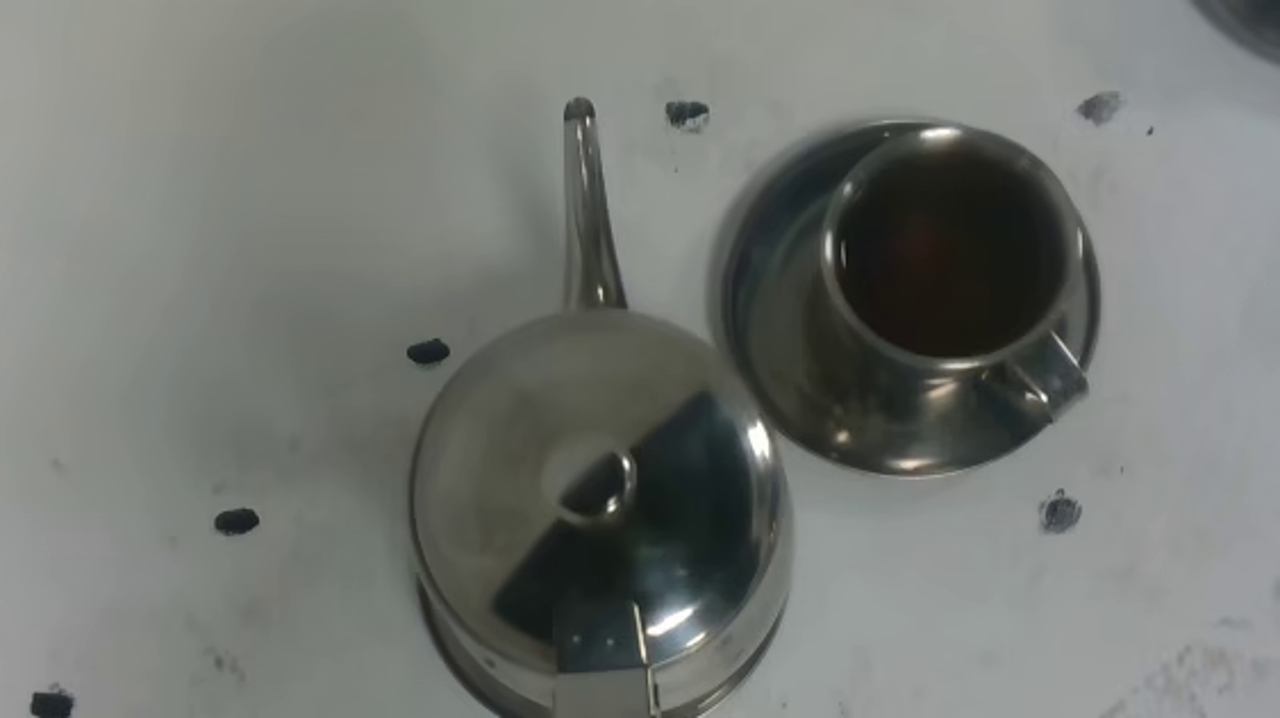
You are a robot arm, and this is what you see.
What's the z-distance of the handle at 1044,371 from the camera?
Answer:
0.329 metres
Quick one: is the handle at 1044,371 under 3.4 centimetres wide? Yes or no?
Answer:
yes
